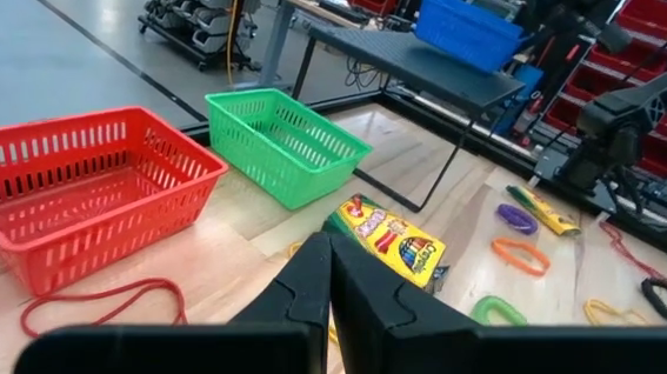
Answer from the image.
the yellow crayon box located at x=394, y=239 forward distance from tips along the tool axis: 20.3 cm.
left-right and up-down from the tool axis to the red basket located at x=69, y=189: Left 18.8 cm; down 4.9 cm.
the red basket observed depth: 29.8 cm.
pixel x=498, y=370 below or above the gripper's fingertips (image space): Below.
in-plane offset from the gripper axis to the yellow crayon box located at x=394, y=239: Right 7.7 cm; down 10.2 cm.
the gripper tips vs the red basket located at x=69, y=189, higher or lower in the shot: Lower.
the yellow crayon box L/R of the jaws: Right.
